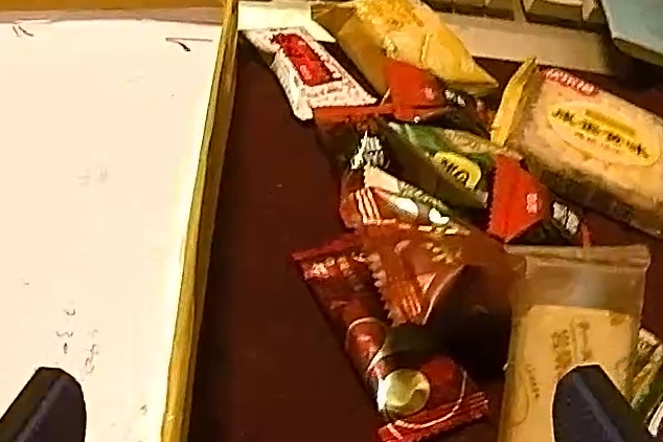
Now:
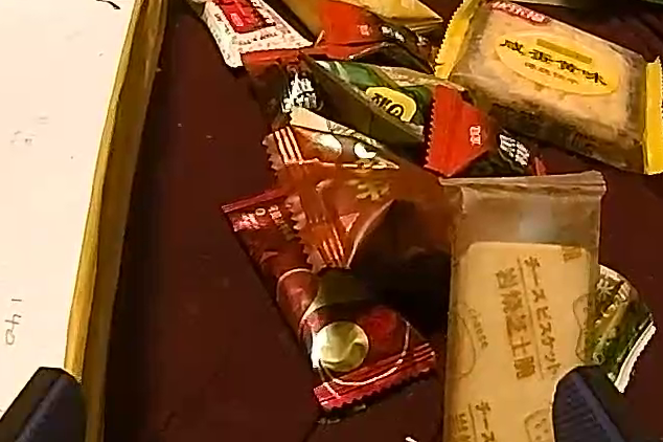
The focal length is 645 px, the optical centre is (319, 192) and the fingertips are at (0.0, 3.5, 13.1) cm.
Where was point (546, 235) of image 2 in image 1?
[596, 301]
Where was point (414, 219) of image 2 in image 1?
[480, 281]
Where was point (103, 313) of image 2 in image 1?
[187, 351]
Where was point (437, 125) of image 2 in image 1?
[499, 192]
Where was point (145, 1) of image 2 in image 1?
[225, 50]
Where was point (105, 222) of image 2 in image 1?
[196, 269]
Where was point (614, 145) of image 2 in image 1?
[652, 213]
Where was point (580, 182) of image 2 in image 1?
[628, 255]
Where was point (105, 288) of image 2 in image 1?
[190, 328]
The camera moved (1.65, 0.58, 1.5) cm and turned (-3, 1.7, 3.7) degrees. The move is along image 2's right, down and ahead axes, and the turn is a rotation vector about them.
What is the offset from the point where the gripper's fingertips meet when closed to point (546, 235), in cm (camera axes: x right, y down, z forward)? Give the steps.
Same point in image 1: (596, 301)
Lens distortion: too large to triangulate
Estimated depth ≈ 14.9 cm
Right of the camera ≈ 5.5 cm
Down from the camera ≈ 1.0 cm
From the fingertips = (right, down, depth) − fingertips = (5.5, 1.0, 14.9) − (0.0, 3.5, 13.1) = (5.5, -2.5, 1.8) cm
Would closing now pinch that exact spot? no
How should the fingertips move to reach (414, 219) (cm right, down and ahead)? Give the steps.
Same point in image 1: (480, 281)
Lens distortion: too large to triangulate
Estimated depth ≈ 15.7 cm
Right of the camera = (x − centre x) × depth / focal length = (414 − 319) × 15.7 / 645 = 2.3 cm
Down from the camera = (y − centre y) × depth / focal length = (219 − 192) × 15.7 / 645 = 0.7 cm
From the fingertips = (right, down, depth) − fingertips = (2.3, 0.7, 15.7) − (0.0, 3.5, 13.1) = (2.3, -2.8, 2.6) cm
Would closing now pinch that exact spot? no
